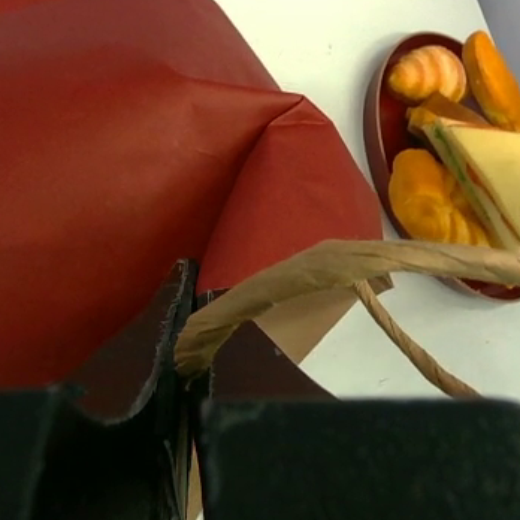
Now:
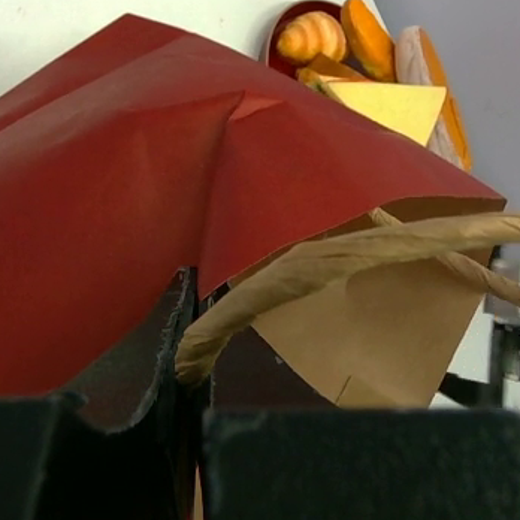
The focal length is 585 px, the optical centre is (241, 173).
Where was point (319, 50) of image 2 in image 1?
[435, 88]
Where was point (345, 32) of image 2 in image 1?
[467, 70]
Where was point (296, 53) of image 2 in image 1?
[410, 89]
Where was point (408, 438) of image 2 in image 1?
on the gripper
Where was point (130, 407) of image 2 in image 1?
on the gripper
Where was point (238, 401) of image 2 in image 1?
on the gripper
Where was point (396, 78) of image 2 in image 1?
out of view
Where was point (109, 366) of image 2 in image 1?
on the gripper
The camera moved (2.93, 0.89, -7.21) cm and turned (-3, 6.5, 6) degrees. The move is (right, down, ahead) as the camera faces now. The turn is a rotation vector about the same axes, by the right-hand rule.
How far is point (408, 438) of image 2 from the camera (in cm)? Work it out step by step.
In image 1: it moves with the camera, so can't triangulate
Depth by eye ≈ 3.3 cm
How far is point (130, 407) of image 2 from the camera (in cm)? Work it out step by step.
In image 1: it moves with the camera, so can't triangulate
Depth by eye ≈ 7.4 cm
